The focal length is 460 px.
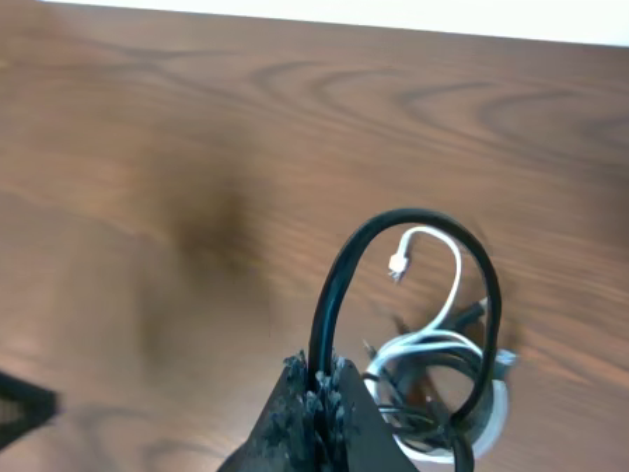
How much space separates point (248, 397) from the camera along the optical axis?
463mm

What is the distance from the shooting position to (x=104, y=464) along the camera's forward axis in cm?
48.2

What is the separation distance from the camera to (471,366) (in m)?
0.411

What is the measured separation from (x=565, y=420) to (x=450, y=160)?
0.268 metres

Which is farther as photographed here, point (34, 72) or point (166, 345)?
point (34, 72)

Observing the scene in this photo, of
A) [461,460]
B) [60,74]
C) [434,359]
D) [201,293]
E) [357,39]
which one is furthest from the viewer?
[60,74]

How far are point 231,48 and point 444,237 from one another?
1.331ft

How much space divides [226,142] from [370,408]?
54.5cm

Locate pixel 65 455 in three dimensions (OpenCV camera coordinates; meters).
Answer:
(-0.277, 0.245, 0.497)

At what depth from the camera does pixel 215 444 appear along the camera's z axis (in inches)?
17.93

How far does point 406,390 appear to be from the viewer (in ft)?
1.380

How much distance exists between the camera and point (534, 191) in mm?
453

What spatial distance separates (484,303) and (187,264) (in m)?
0.331

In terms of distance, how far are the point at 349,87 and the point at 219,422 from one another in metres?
0.410

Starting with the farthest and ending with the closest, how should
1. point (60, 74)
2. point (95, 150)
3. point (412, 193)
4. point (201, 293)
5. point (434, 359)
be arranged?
1. point (60, 74)
2. point (95, 150)
3. point (201, 293)
4. point (412, 193)
5. point (434, 359)

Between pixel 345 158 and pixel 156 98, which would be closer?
pixel 345 158

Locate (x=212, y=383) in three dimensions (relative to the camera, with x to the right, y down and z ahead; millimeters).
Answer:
(-108, 156, 479)

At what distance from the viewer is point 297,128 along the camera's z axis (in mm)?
560

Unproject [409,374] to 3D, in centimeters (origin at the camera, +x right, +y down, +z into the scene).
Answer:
(8.9, 13.0, 42.5)

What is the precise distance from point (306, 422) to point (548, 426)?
387 millimetres

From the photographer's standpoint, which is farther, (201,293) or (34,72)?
(34,72)

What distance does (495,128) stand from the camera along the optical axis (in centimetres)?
48.8

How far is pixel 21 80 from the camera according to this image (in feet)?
2.480
